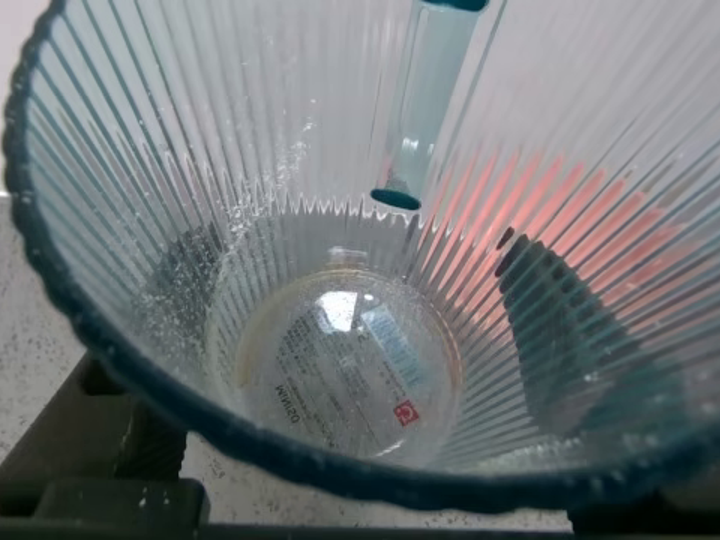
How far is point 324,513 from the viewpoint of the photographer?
24.5 centimetres

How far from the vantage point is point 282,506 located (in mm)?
248

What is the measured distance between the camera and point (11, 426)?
26.7 centimetres

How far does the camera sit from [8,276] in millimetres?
335

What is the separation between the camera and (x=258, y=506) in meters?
0.248
